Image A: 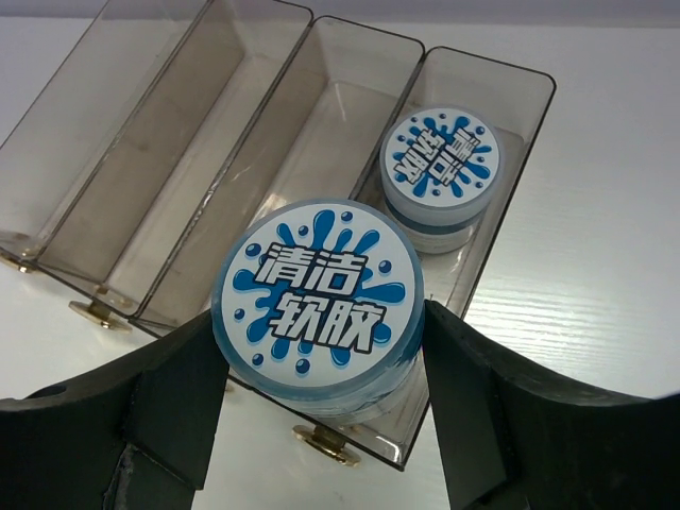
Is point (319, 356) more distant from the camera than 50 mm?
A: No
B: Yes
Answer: B: Yes
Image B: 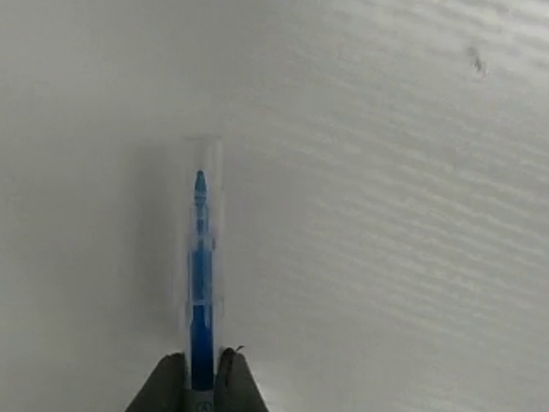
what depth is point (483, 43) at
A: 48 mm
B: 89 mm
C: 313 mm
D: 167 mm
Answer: D: 167 mm
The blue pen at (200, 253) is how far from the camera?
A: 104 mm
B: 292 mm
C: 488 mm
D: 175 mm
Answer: D: 175 mm
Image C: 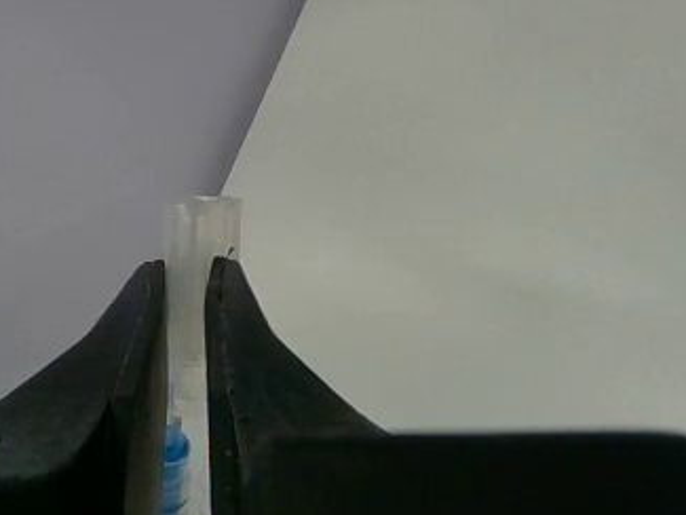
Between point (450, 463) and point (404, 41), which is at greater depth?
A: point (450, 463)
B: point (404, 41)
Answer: B: point (404, 41)
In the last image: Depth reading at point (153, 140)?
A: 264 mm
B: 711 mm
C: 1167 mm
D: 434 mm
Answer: B: 711 mm
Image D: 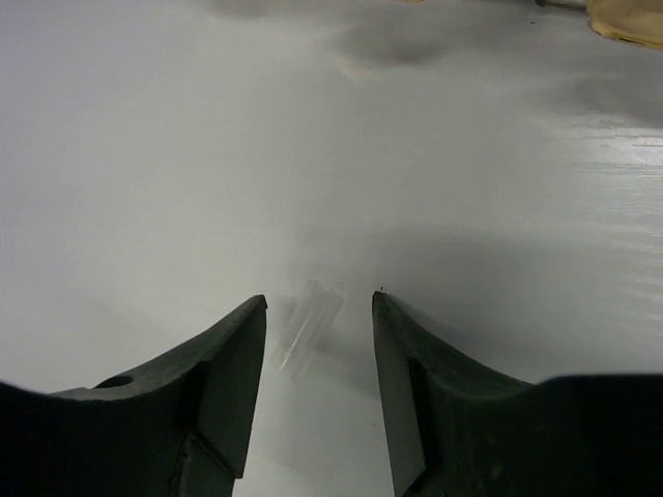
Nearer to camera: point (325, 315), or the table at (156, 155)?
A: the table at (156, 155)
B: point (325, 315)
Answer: B: point (325, 315)
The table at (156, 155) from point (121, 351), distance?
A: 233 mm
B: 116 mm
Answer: B: 116 mm
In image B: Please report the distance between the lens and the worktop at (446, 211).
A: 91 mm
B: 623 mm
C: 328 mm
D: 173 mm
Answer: D: 173 mm
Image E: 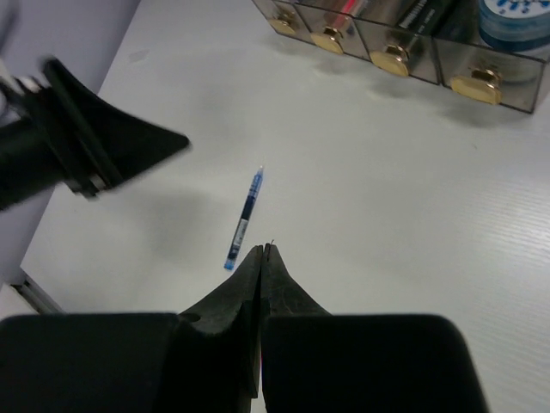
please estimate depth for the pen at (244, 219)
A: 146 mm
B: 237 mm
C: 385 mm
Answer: C: 385 mm
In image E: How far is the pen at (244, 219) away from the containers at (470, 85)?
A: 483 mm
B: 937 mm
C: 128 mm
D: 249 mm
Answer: D: 249 mm
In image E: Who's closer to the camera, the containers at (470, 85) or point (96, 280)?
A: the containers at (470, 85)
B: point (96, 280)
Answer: A: the containers at (470, 85)
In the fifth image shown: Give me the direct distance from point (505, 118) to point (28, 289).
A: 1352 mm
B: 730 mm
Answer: B: 730 mm
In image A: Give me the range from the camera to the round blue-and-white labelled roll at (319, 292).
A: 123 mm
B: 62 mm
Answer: A: 123 mm
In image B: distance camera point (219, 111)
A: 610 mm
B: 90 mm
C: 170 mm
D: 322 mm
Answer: C: 170 mm
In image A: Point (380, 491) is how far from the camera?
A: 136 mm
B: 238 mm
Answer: B: 238 mm
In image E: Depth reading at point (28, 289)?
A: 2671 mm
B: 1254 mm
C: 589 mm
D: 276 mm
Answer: C: 589 mm
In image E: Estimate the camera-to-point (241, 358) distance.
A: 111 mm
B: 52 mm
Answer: B: 52 mm
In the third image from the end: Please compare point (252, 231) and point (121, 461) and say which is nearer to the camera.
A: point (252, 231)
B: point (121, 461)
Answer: B: point (121, 461)
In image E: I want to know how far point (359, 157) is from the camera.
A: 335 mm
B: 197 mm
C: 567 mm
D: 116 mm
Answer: A: 335 mm
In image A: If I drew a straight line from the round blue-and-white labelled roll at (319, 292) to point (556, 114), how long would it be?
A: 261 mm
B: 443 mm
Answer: A: 261 mm
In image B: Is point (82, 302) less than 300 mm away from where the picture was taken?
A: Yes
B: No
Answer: A: Yes
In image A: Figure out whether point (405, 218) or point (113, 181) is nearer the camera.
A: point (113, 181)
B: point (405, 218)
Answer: B: point (405, 218)
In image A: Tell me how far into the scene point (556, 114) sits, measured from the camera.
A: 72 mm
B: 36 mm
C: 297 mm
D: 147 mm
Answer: C: 297 mm
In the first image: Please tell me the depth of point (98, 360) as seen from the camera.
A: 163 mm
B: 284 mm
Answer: B: 284 mm
